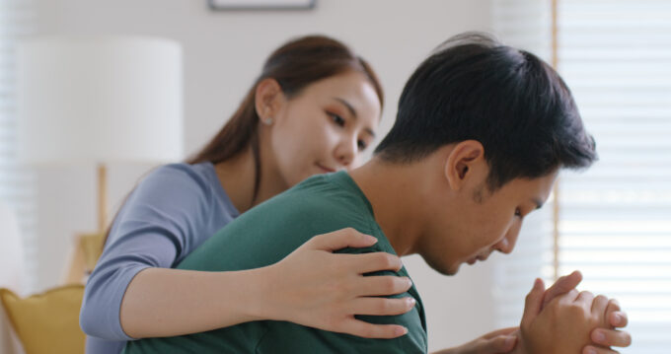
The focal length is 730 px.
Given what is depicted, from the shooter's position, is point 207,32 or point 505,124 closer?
point 505,124

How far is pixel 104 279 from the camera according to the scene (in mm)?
1055

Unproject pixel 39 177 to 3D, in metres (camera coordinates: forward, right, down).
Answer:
(2.92, -1.18, 0.00)

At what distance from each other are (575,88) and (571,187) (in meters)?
0.39

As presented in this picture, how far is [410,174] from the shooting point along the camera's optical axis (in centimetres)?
104

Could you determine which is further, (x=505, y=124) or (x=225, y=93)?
(x=225, y=93)

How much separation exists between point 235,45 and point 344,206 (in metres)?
2.11

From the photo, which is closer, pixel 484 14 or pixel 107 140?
pixel 107 140

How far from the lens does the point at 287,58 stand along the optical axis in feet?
5.63

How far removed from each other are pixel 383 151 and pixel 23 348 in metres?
1.07

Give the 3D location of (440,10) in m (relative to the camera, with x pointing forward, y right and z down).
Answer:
(2.89, 0.42, -0.66)

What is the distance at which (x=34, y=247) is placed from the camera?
292cm

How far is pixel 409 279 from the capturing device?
88 centimetres

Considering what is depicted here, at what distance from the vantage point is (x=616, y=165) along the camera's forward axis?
2.83 meters

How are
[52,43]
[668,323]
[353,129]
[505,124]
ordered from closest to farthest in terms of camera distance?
[505,124] → [353,129] → [52,43] → [668,323]

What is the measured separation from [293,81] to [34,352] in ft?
2.77

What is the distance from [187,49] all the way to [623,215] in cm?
182

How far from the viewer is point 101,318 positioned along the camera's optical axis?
101cm

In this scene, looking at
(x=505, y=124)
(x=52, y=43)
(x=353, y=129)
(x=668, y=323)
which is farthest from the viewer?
(x=668, y=323)

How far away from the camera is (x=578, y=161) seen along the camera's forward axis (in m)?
1.08

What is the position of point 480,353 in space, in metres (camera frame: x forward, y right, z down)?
(1.29, 0.26, 0.31)

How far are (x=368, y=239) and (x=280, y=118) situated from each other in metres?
0.87

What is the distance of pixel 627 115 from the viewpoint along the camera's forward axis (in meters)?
2.84
